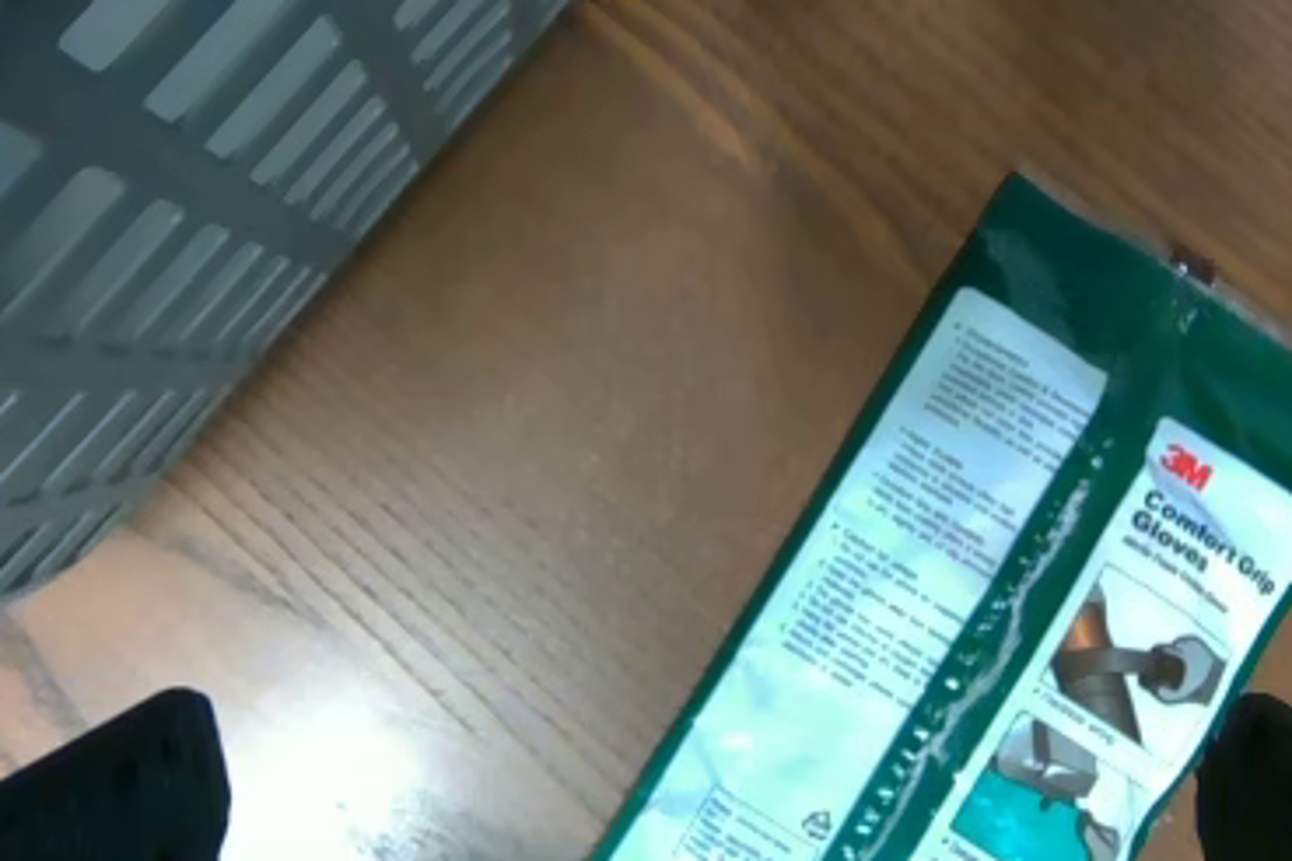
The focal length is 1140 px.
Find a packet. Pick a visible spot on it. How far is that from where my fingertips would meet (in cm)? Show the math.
Where the fingertips would meet: pixel (693, 759), depth: about 9.5 cm
Packet: pixel (1097, 470), depth: about 33.1 cm
Ahead = object depth - fingertip depth = 33.1 - 9.5 = 23.6 cm
Right of the fingertips: about 11.5 cm
Down from the fingertips: about -0.1 cm
Distance = sqrt(ahead^2 + right^2 + down^2) = sqrt(23.6^2 + 11.5^2 + (-0.1)^2) = 26.3 cm
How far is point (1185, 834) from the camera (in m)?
0.333
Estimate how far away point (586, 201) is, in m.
0.342
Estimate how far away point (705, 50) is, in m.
0.348
